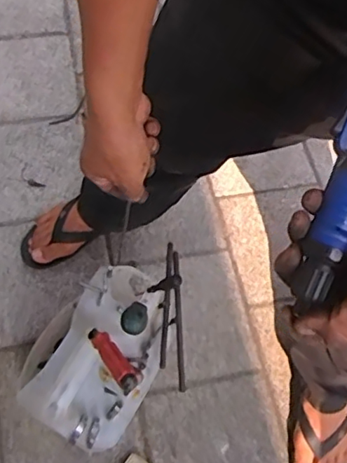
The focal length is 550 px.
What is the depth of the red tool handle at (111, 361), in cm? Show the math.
Edge pixels: (93, 328), (135, 388)
Real span ≈ 8.9 cm
Apparent span = √((135 − 93)² + (388 − 328)²) = 73 px
Distance = focal length × real span ÷ apparent span = 550 × 8.9 ÷ 73 = 67.1 cm
